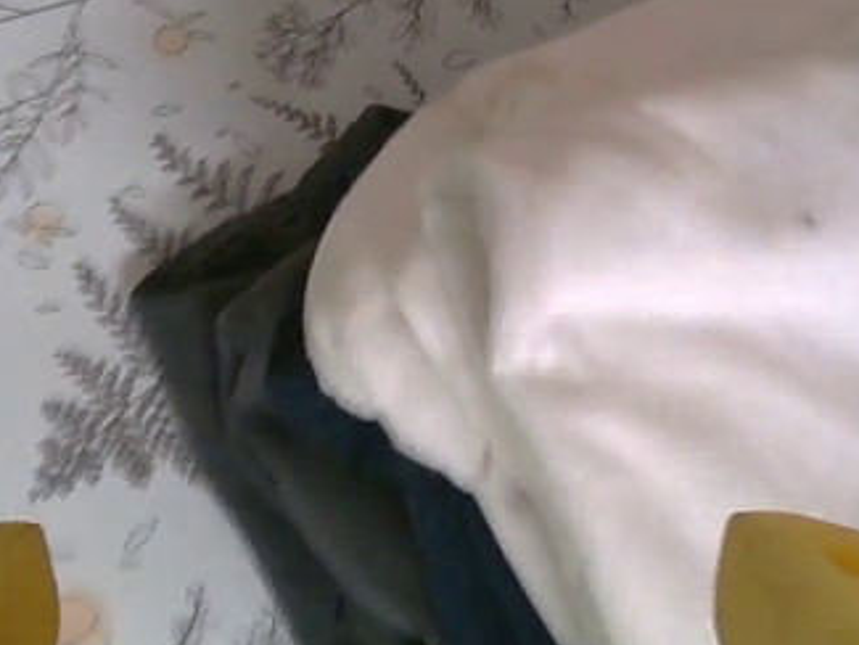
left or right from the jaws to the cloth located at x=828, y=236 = Right
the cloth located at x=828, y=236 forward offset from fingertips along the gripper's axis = 79 mm
